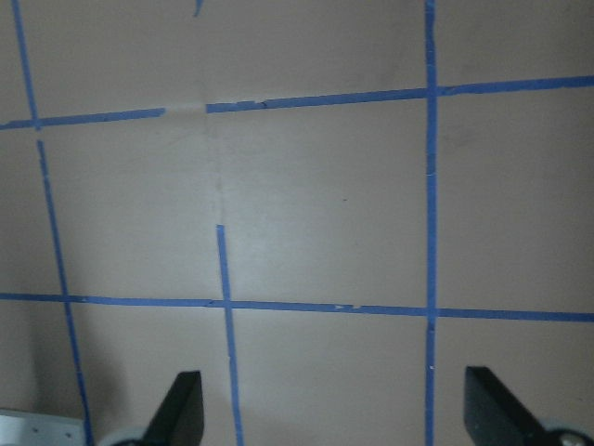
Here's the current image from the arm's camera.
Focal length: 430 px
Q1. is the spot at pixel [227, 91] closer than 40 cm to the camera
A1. no

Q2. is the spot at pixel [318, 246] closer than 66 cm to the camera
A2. yes

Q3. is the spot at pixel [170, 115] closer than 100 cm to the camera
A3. yes

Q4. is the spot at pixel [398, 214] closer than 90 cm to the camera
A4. yes

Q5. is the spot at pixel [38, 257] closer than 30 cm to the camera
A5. no

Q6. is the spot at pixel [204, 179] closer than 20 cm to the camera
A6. no

